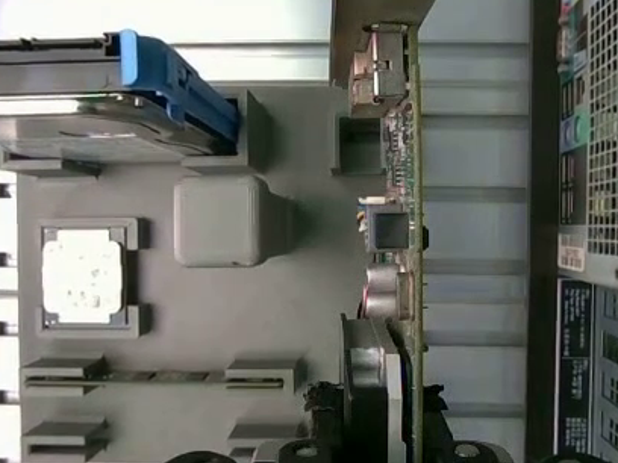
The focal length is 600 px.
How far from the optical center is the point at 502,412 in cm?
31.9

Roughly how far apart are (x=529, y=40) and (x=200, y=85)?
17.6cm

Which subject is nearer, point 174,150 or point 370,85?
point 370,85

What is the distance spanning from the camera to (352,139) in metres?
0.312

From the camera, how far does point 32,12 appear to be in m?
0.348

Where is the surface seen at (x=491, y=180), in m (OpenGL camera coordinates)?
(0.099, 0.028, -0.319)

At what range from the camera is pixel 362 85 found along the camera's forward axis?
0.527 ft

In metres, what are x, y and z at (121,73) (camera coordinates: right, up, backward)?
(-0.053, 0.045, -0.173)

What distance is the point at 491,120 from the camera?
0.319 m

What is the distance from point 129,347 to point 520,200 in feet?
0.750

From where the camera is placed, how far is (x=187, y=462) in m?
0.103

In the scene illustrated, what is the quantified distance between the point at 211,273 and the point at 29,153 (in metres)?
0.107

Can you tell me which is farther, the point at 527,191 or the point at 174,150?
the point at 527,191

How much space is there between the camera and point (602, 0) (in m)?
0.246

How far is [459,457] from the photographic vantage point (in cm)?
10.8

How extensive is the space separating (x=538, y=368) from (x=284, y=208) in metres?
0.155

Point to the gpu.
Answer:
[402,164]

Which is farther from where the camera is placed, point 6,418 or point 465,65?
point 6,418
